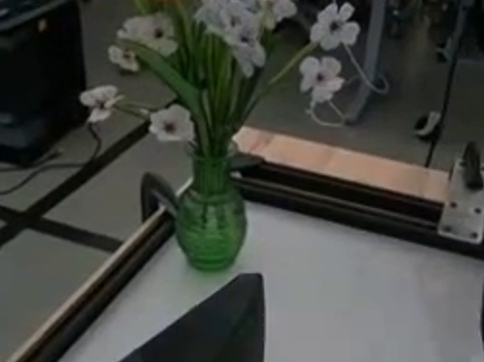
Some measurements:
[request] With the gripper opened to 4 cm, will the green vase at column 211, row 222 fit between the fingers? Reply YES or NO.
[reply] NO
